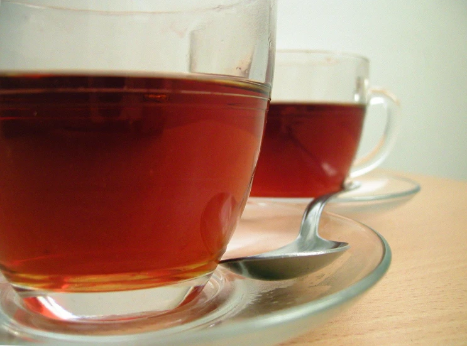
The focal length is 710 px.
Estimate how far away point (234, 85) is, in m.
0.220
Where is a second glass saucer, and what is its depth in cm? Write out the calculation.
Position in the image: (355, 199)
Opposite edges: (246, 209), (419, 189)
Size in the image = √((419 − 246)² + (209 − 189)²) = 174 px
Physical size ≈ 8.1 cm
Distance from the camera = focal length × physical size / size in the image = 710 × 8.1 / 174 = 33.1 cm
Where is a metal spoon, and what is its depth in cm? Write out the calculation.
Position in the image: (294, 252)
Opposite edges: (244, 275), (353, 186)
Size in the image = √((353 − 244)² + (275 − 186)²) = 141 px
Physical size ≈ 4.7 cm
Distance from the camera = focal length × physical size / size in the image = 710 × 4.7 / 141 = 23.7 cm
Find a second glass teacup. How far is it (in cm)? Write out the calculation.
Position in the image: (319, 124)
Opposite edges: (284, 200), (352, 54)
Size in the image = √((352 − 284)² + (200 − 54)²) = 161 px
Physical size ≈ 8.0 cm
Distance from the camera = focal length × physical size / size in the image = 710 × 8.0 / 161 = 35.3 cm
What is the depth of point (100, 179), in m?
0.209
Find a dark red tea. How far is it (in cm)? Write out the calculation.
Position in the image: (307, 149)
Opposite edges: (251, 194), (364, 105)
Size in the image = √((364 − 251)² + (194 − 105)²) = 144 px
Physical size ≈ 7.1 cm
Distance from the camera = focal length × physical size / size in the image = 710 × 7.1 / 144 = 35.0 cm
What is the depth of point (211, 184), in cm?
22.1
